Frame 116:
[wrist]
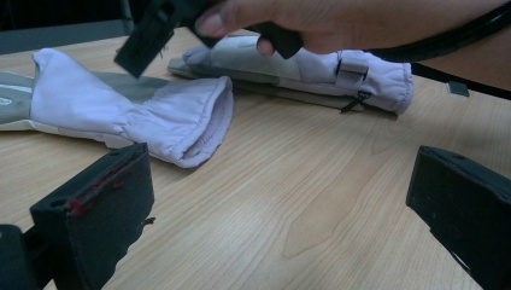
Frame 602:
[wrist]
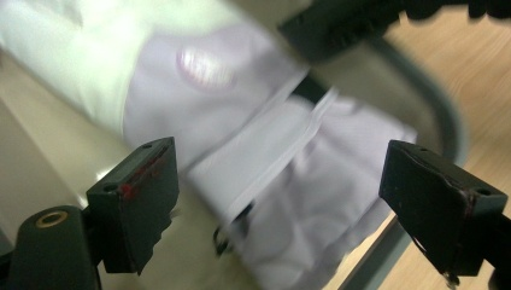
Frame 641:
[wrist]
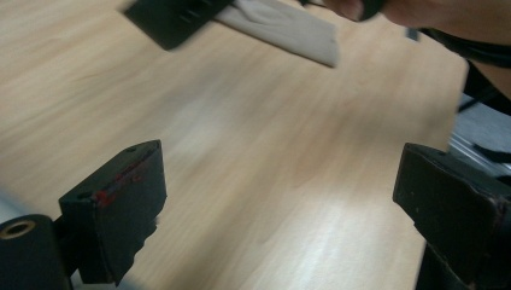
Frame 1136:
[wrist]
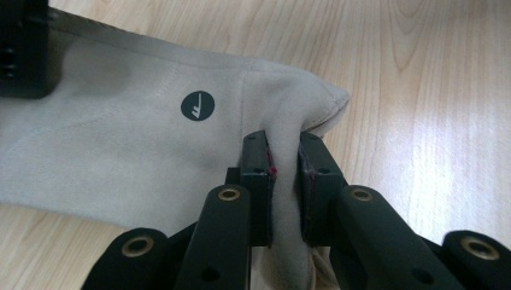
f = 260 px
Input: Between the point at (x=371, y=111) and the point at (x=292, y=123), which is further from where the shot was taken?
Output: The point at (x=371, y=111).
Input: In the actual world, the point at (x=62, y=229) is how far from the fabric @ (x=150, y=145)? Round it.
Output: 11 centimetres.
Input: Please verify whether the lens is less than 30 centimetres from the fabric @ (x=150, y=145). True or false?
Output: True.
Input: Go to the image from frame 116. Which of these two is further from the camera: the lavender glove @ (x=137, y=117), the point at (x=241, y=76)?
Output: The point at (x=241, y=76).
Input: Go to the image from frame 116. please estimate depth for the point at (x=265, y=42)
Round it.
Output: 21 centimetres.
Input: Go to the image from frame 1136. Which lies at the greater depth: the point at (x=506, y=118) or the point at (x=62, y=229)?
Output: The point at (x=62, y=229).
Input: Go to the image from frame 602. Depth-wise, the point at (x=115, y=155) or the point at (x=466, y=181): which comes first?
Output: The point at (x=466, y=181).
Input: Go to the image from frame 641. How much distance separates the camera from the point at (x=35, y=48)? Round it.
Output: 26 centimetres.
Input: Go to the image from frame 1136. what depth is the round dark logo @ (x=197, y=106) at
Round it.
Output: 14 centimetres.
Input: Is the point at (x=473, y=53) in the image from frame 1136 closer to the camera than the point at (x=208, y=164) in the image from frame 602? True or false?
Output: False.
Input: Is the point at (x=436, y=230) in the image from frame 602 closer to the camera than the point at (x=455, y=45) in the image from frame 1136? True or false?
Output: True.
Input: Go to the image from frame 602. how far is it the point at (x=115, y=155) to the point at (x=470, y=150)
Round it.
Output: 30 centimetres.
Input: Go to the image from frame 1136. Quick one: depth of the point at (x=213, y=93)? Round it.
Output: 14 centimetres.
